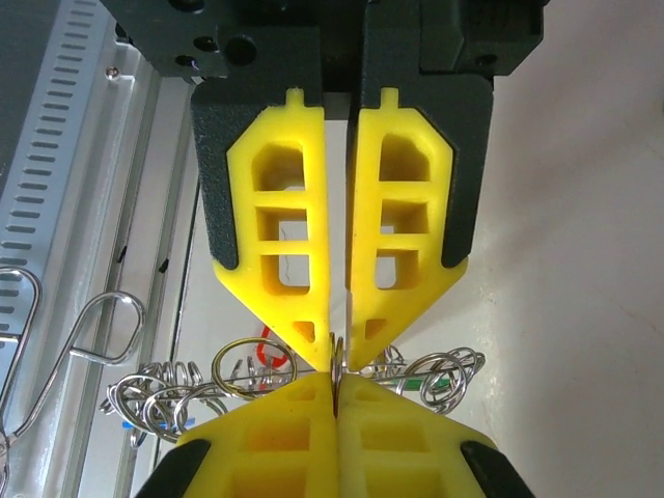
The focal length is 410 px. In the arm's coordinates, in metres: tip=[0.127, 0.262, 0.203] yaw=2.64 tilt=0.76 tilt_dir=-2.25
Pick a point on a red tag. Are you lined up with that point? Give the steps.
Red tag: pixel (272, 356)
Going straight down, the gripper lands at: (286, 375)
Offset right in the image ≈ -0.010 m
Offset up in the image ≈ 0.013 m
Image right, in the arm's axes = (cos(yaw), sin(yaw)) = (cos(2.64), sin(2.64)) = (-0.877, 0.481)
Image up, in the arm's axes = (-sin(yaw), cos(yaw)) = (-0.481, -0.877)
Move = offset right * image right + offset up * image up = -0.010 * (-0.877, 0.481) + 0.013 * (-0.481, -0.877) = (0.003, -0.016) m
Target = tip + move = (0.127, 0.262) + (0.003, -0.016) = (0.130, 0.246) m
Length of the move = sqrt(0.003^2 + (-0.016)^2) = 0.016 m
Lined up (within 0.02 m)? 0.016 < 0.02, so yes
